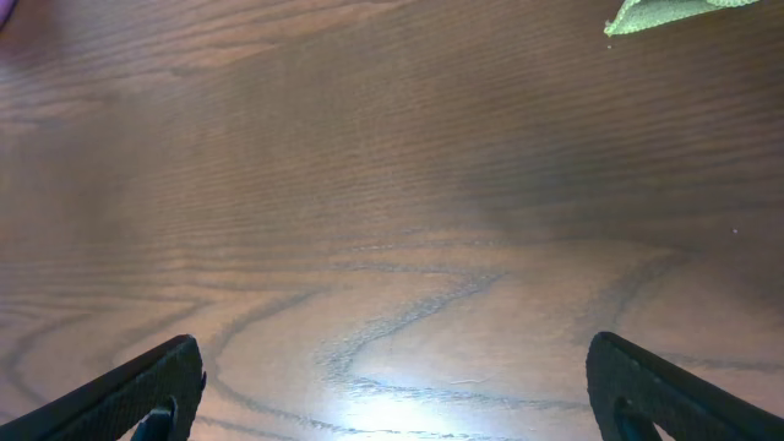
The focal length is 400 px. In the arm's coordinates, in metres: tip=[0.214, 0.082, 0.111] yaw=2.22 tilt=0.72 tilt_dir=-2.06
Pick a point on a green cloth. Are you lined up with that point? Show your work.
Green cloth: pixel (635, 17)
Spot straight below the gripper: (470, 332)
Gap right in the image ≈ 0.091 m
Gap up in the image ≈ 0.158 m
Image right, in the arm's axes = (cos(yaw), sin(yaw)) = (cos(2.22), sin(2.22)) = (-0.605, 0.797)
Image up, in the arm's axes = (-sin(yaw), cos(yaw)) = (-0.797, -0.605)
Move = gap right × image right + gap up × image up = 0.091 × (-0.605, 0.797) + 0.158 × (-0.797, -0.605) = (-0.181, -0.023) m
Goal = tip + move = (0.214, 0.082) + (-0.181, -0.023) = (0.033, 0.059) m
Length of the move = √((-0.181)² + (-0.023)²) = 0.182 m
Lined up (within 0.02 m)? 0.182 ≥ 0.02, so no
